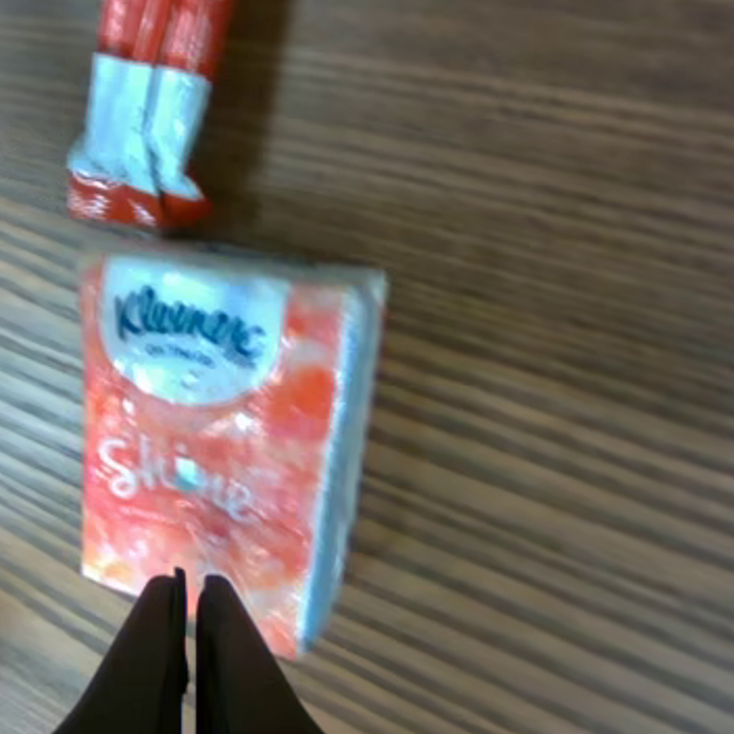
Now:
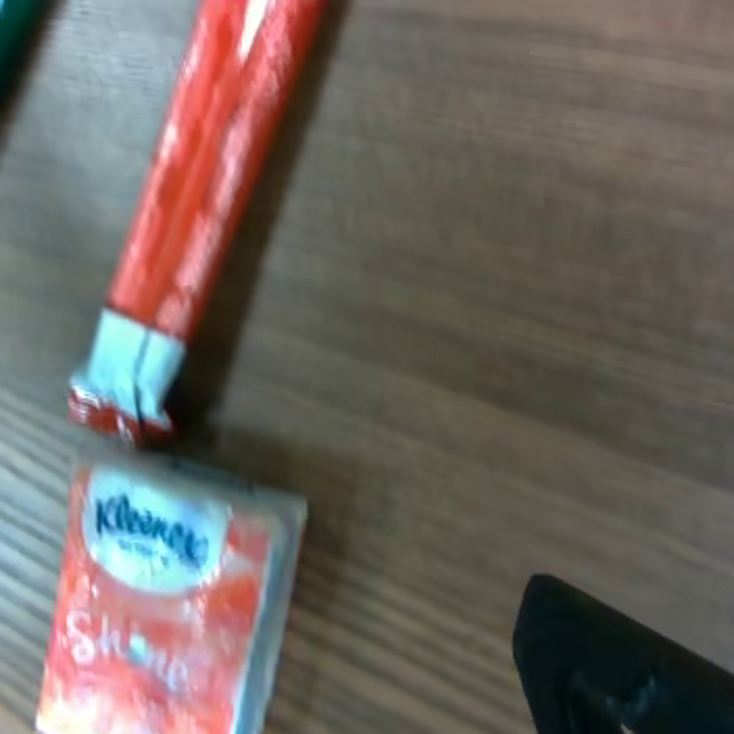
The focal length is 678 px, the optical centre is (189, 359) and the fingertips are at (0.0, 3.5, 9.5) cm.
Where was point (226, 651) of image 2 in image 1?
[297, 464]
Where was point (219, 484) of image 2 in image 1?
[270, 261]
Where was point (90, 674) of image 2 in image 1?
[135, 510]
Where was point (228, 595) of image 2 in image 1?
[293, 394]
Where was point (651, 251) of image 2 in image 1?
out of view
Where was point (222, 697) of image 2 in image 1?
[296, 520]
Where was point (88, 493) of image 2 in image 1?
[103, 292]
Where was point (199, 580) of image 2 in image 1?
[254, 380]
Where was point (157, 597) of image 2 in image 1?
[204, 409]
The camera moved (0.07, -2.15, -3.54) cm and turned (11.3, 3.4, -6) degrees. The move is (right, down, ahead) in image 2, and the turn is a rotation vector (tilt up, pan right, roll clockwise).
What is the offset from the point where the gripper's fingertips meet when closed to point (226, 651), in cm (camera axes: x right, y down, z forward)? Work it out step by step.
Match in image 1: (297, 464)
Lens distortion: small
Without the rotation = (297, 464) rotated by (-11.3, -3.4, 6) degrees = (241, 615)
Disparity in y = 615 - 651 = -36 px
Pixels from centre = 615 - 359 = 256 px
Depth = (focal length × move down - pixels from centre × move ahead) / disparity = (678 × (-2.15) - 256 × (-3.54)) / (-36) = (-1457.7 - (-906.24)) / (-36) = -551.46 / (-36) = 15.3 cm
Right of the camera = (x - centre x) × depth / focal length = (226 - 189) × 15.3 / 678 = 0.8 cm
Down from the camera = (y - centre y) × depth / focal length = (651 - 359) × 15.3 / 678 = 6.6 cm
From the fingertips = (right, down, depth) - fingertips = (0.8, 6.6, 15.3) - (0.0, 3.5, 9.5) = (0.8, 3.1, 5.8) cm
If I closed now, would that point be between the fingertips? no
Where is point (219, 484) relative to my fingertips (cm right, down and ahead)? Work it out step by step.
Match in image 1: (270, 261)
Lens distortion: small
Without the rotation = (270, 261) rotated by (-11.3, -3.4, 6) degrees = (232, 402)
Disparity in y = 402 - 484 = -82 px
Pixels from centre = 402 - 359 = 43 px
Depth = (focal length × move down - pixels from centre × move ahead) / disparity = (678 × (-2.15) - 43 × (-3.54)) / (-82) = (-1457.7 - (-152.22)) / (-82) = -1305.48 / (-82) = 15.9 cm
Right of the camera = (x - centre x) × depth / focal length = (219 - 189) × 15.9 / 678 = 0.7 cm
Down from the camera = (y - centre y) × depth / focal length = (484 - 359) × 15.9 / 678 = 2.9 cm
From the fingertips = (right, down, depth) - fingertips = (0.7, 2.9, 15.9) - (0.0, 3.5, 9.5) = (0.7, -0.6, 6.4) cm
If I closed now, would that point be between the fingertips? no
